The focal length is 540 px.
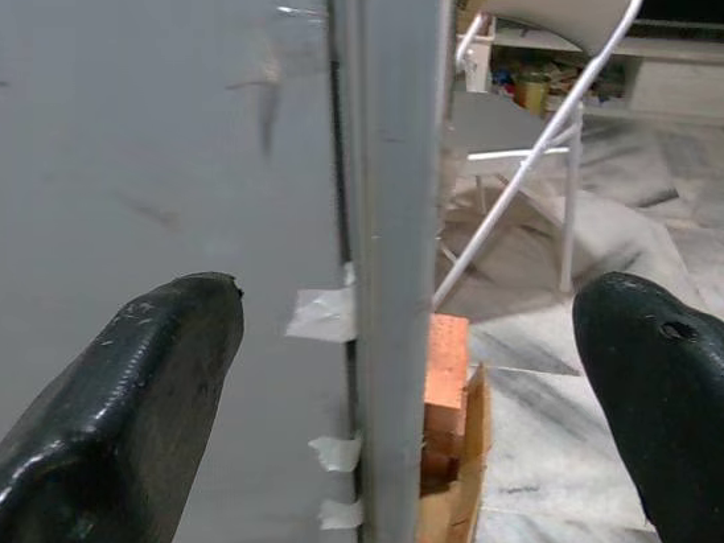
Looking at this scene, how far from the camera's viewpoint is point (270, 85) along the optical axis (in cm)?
21.2

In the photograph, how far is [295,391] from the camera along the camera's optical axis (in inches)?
12.95

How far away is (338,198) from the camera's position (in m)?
0.243

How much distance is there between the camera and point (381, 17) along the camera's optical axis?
0.195m

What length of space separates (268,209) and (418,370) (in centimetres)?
13.6

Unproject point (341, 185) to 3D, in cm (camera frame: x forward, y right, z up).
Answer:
(24.0, -0.9, 3.8)

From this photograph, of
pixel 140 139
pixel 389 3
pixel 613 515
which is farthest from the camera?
pixel 613 515

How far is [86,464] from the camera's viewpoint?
5.7 centimetres

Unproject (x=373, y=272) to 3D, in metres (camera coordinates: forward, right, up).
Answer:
(0.269, 0.006, -0.001)

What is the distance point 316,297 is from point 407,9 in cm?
14.5

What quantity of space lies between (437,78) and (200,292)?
157mm

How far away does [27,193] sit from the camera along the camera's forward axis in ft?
0.855

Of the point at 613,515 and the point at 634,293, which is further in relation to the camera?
the point at 613,515

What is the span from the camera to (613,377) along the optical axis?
0.089 metres

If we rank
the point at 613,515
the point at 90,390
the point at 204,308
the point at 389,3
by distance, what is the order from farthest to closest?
the point at 613,515, the point at 389,3, the point at 204,308, the point at 90,390

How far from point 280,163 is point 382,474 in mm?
248

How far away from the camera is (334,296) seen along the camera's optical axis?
28.0cm

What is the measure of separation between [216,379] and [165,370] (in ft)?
0.079

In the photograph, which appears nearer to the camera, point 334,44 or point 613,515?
point 334,44

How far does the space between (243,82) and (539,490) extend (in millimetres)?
907

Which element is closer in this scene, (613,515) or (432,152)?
(432,152)

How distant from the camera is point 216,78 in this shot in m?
0.213

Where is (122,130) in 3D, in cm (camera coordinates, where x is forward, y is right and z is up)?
(23.2, -10.3, 6.0)
